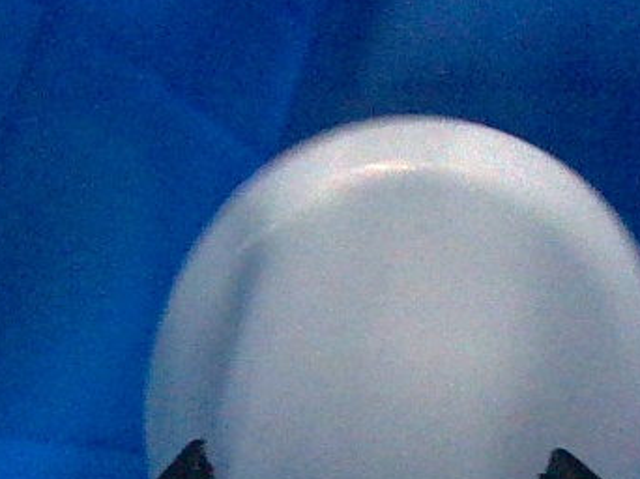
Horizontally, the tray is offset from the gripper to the right.
